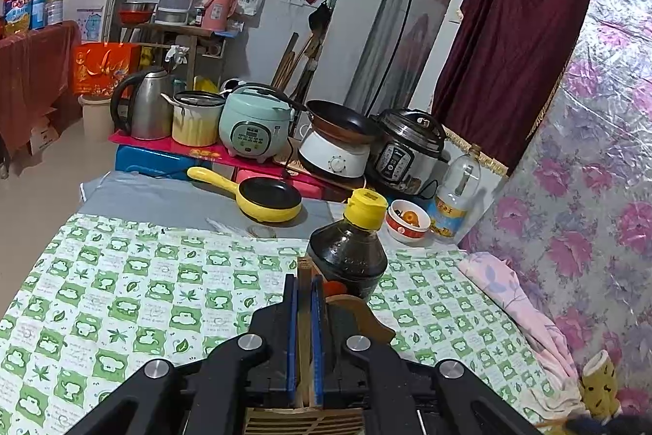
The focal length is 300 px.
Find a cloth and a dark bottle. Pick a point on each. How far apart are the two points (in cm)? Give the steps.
Cloth: pixel (117, 306), depth ≈ 35.3 cm
Dark bottle: pixel (347, 257), depth ≈ 24.3 cm
Gap in the image plane ≈ 31.7 cm
Depth gap = 35.3 - 24.3 = 11.0 cm
Straight-line distance = √(gap in the image plane² + depth gap²) = √(31.7² + 11.0²) = 33.6 cm
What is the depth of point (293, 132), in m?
0.992
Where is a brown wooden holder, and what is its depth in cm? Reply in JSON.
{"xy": [303, 425], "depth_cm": 23.2}
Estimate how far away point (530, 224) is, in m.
0.620
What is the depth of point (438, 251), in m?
0.741
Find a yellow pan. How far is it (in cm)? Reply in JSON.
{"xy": [264, 198], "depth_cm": 66.6}
